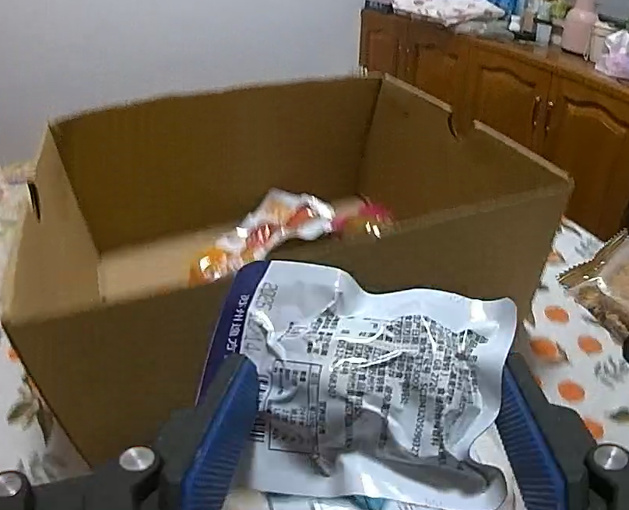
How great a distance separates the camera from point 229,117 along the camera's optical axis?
0.385 meters

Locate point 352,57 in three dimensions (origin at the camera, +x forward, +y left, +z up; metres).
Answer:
(2.285, -0.174, 1.003)

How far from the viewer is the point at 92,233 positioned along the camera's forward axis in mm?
379

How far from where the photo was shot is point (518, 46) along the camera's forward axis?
1484mm

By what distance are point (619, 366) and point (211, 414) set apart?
31.1 centimetres

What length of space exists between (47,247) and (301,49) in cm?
213.1

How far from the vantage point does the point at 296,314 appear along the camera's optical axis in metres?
0.124

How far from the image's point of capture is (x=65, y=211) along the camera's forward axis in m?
0.312

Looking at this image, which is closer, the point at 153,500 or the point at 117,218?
the point at 153,500

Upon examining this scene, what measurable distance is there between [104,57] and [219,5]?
0.540 meters

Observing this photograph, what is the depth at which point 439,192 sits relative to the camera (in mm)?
368

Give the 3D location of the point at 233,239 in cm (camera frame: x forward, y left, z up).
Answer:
(38.9, 6.7, 1.3)

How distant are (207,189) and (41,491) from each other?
1.165 feet

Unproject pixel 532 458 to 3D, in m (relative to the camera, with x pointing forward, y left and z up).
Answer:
(0.079, -0.041, -0.040)

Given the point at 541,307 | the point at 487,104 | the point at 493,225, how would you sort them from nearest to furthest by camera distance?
the point at 493,225
the point at 541,307
the point at 487,104

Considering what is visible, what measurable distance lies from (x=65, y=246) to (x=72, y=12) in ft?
5.870

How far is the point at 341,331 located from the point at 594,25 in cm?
174.4

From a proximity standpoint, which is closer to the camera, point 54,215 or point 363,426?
point 363,426

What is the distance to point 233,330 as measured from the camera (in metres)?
0.130

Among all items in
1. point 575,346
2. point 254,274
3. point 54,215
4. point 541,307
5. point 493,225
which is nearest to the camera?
point 254,274

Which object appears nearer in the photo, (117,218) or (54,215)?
(54,215)

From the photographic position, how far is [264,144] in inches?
16.13

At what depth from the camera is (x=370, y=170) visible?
451mm
